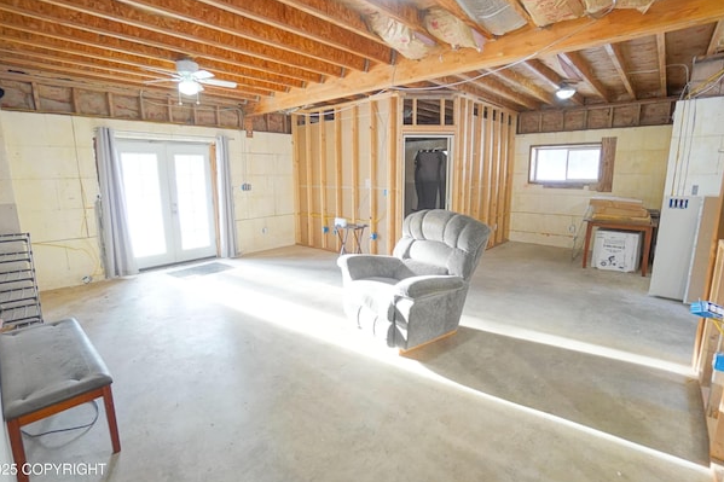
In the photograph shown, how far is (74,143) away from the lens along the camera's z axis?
4808 millimetres

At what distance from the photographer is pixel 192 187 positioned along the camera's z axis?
6164 mm

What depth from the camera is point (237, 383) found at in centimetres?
265

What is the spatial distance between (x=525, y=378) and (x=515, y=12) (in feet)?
9.15

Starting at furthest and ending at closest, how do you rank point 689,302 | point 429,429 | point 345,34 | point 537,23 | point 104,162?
point 104,162
point 689,302
point 345,34
point 537,23
point 429,429

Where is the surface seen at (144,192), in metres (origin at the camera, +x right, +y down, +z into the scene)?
(-3.38, -0.75, 5.56)

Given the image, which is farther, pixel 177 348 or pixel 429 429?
pixel 177 348

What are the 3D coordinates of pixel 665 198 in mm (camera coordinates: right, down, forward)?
(3633, -508, 4325)

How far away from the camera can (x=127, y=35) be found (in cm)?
319

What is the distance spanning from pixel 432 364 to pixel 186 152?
208 inches

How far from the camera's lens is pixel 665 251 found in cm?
434

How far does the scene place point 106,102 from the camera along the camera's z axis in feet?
16.6

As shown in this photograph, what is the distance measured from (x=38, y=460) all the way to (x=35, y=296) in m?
2.58

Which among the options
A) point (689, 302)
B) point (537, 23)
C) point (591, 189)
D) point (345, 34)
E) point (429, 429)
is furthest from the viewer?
point (591, 189)

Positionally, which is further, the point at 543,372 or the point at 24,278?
the point at 24,278

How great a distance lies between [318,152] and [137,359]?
4.85 m

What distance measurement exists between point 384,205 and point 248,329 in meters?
3.11

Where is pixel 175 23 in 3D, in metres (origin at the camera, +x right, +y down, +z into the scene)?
(-1.67, -1.94, 3.17)

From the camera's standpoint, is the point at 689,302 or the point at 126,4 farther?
the point at 689,302

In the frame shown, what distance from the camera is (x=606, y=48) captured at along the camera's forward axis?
3.76 meters

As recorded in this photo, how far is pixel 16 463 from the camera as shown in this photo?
1.63m

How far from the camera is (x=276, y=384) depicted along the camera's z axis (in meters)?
2.64

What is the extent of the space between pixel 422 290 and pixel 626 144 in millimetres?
5864
